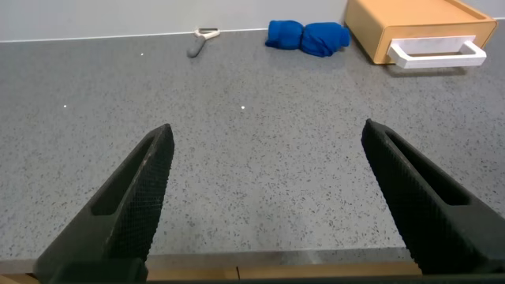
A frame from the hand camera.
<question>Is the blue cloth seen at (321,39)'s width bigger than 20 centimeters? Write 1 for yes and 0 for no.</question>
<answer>0</answer>
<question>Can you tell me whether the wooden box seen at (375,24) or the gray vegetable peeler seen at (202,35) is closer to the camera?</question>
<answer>wooden box</answer>
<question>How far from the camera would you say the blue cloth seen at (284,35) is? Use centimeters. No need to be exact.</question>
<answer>54</answer>
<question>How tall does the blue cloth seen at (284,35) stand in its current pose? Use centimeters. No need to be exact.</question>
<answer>5</answer>
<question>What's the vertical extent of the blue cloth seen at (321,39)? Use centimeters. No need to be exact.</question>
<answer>5</answer>
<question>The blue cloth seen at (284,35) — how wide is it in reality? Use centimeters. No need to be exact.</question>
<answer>7</answer>
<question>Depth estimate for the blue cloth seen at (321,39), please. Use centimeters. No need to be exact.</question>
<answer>52</answer>
